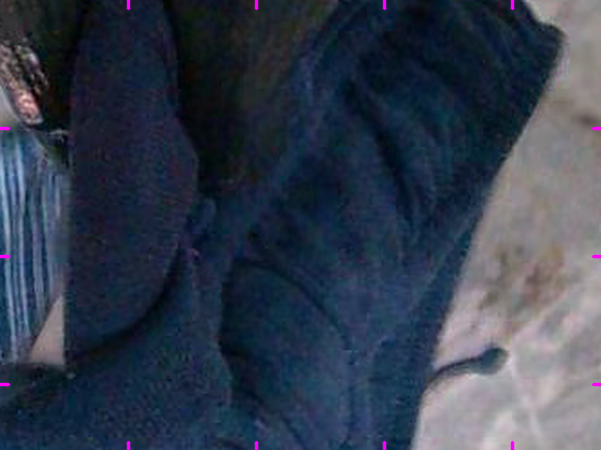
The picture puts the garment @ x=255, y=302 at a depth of 10.1 centimetres.
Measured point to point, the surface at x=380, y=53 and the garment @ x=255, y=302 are 5.1 centimetres apart.
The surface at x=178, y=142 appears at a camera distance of 6.5 centimetres.
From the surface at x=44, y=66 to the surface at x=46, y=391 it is 2.9 centimetres.
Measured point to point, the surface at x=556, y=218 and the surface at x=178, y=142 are 112.1 centimetres apart.
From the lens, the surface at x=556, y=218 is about 111.9 centimetres away.
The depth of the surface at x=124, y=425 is 6.6 centimetres.
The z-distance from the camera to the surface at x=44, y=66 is 6.1 centimetres.
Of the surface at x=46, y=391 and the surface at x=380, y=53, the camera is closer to the surface at x=46, y=391.
